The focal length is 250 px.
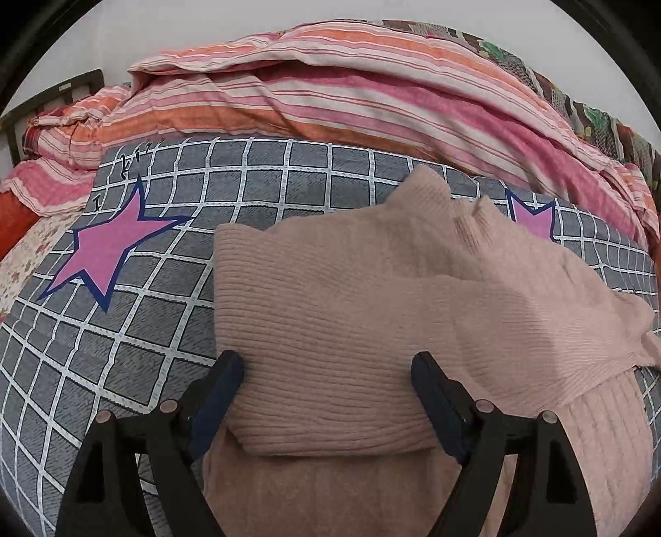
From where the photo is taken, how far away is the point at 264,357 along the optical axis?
0.107m

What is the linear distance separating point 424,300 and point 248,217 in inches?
6.43

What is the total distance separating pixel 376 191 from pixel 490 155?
16.0 cm

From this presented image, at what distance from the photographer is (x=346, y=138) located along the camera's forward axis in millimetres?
244

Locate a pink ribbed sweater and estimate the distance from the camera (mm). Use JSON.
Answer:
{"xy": [331, 314], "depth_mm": 123}

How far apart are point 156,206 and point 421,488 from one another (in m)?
0.317

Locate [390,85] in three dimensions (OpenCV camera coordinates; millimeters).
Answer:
(69, -218, 204)

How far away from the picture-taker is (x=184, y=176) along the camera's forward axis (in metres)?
0.223

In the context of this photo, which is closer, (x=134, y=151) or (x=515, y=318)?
(x=515, y=318)

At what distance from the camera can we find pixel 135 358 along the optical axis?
11.2 centimetres

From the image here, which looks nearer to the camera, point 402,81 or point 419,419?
point 419,419

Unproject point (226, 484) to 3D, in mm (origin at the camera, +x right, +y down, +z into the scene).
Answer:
(-40, 78, 72)

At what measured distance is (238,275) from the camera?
12.8cm

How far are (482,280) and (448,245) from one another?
0.037 meters

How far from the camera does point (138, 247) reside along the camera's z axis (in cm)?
17.7

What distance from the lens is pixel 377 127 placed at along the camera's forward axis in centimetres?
23.1

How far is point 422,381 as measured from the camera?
0.094 metres

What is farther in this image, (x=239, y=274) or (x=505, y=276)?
(x=505, y=276)

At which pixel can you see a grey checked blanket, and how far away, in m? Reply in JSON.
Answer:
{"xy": [124, 355], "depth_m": 0.111}
